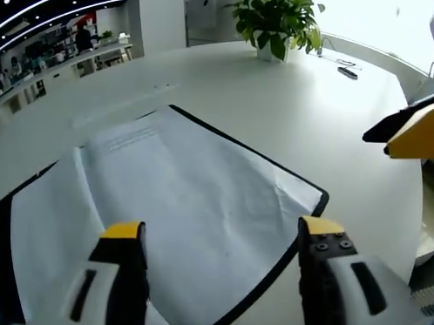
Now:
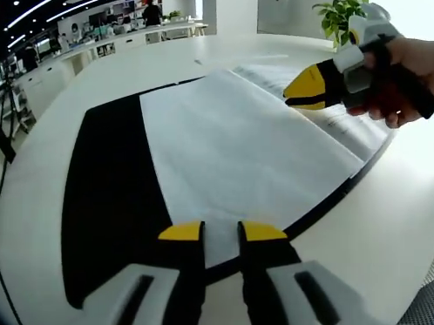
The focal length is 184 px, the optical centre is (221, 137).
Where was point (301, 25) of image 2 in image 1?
[231, 27]
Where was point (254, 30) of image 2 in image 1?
[183, 41]
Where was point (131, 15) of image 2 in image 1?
[65, 41]
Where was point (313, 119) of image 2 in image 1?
hidden
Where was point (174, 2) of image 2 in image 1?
[109, 20]
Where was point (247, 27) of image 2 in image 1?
[174, 40]
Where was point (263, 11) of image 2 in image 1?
[193, 19]
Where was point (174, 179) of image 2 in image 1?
out of view
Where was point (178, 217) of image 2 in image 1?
out of view
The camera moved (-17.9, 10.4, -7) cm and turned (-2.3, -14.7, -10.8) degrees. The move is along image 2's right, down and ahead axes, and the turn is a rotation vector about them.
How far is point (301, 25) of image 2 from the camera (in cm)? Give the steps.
In image 1: (231, 27)
Lens distortion: too large to triangulate
Estimated depth ≈ 239.7 cm
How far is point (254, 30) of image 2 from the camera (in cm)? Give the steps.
In image 1: (183, 41)
Lens distortion: too large to triangulate
Estimated depth ≈ 273.9 cm
